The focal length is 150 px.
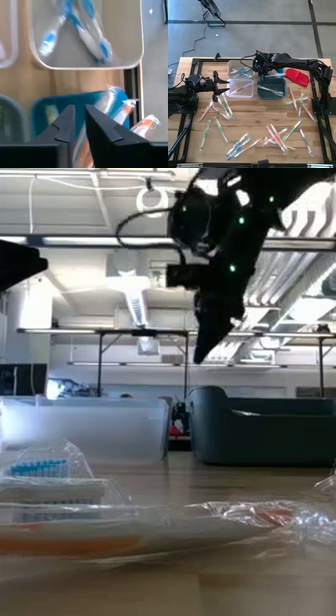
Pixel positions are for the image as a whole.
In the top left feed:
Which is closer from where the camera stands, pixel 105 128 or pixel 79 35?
pixel 105 128

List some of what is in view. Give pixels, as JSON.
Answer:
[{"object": "blue bin", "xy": [55, 112]}]

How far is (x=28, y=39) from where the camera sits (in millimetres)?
213

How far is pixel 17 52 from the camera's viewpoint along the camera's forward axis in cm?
20.6

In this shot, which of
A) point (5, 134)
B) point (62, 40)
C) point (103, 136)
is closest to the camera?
point (103, 136)

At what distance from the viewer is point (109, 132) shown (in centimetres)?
6.7

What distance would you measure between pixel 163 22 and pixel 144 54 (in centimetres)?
40.7

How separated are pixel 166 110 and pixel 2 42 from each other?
1.681m

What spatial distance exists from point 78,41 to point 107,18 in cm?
6.4

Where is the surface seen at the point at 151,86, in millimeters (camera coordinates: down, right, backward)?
(24, 634, -1492)

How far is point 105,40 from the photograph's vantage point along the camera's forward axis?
0.210m

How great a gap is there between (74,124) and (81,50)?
7.01 inches

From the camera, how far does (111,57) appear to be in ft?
0.692

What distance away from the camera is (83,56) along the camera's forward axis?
0.238 meters

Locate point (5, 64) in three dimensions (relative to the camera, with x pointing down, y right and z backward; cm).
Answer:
(-2.6, -11.0, -19.9)

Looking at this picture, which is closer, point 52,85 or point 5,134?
point 5,134

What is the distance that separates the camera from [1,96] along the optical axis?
189 mm

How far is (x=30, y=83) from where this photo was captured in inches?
8.45
